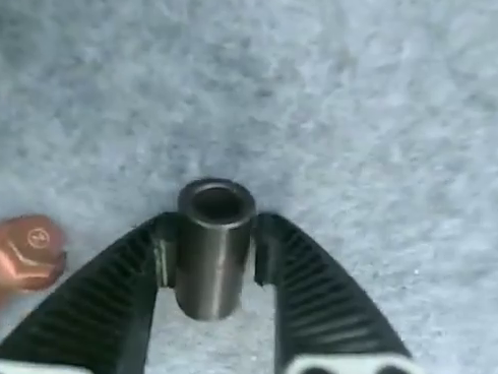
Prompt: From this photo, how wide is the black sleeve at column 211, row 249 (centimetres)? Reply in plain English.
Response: Edge to edge, the black sleeve at column 211, row 249 spans 1.8 cm.

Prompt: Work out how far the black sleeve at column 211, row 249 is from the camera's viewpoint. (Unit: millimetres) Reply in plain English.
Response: The estimated depth of the black sleeve at column 211, row 249 from the camera is 106 mm.

